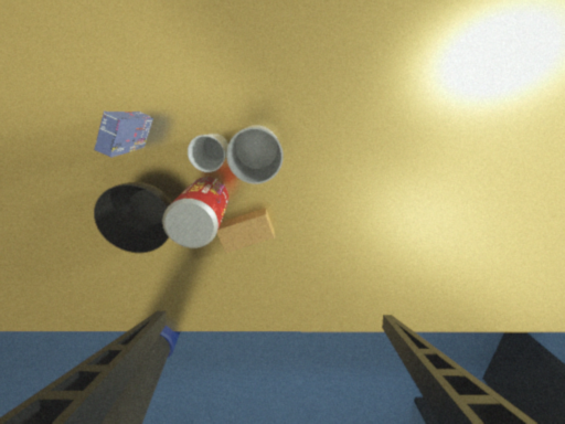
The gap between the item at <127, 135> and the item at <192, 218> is 0.086 metres.
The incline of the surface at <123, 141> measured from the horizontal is 90 deg.
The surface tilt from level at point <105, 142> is 0 deg.
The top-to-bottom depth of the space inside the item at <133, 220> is 0.055 metres.
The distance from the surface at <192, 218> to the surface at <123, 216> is 0.182 metres.
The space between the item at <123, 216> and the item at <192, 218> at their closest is 0.013 metres.
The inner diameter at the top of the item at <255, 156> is 0.067 metres.
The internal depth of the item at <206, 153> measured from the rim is 0.068 metres.
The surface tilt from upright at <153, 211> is 90 deg.
